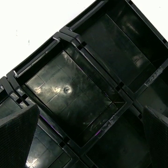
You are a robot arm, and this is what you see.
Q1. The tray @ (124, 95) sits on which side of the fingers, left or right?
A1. right

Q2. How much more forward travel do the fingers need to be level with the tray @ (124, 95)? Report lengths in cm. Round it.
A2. 10 centimetres

